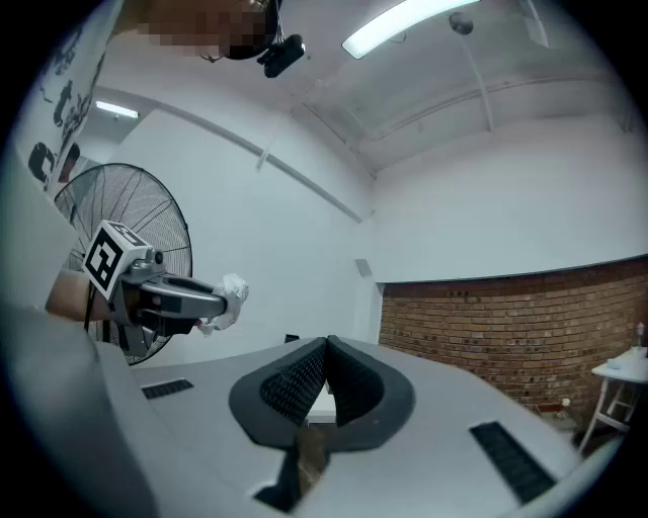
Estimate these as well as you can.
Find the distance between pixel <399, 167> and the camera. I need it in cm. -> around 214.0 centimeters
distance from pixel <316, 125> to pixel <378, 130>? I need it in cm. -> around 92.4 centimeters
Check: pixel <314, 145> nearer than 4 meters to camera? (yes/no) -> yes
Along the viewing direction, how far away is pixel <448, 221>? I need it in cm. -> around 139.5 centimeters
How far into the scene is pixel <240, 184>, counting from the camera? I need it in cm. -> around 111.8 centimeters
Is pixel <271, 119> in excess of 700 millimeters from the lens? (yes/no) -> yes
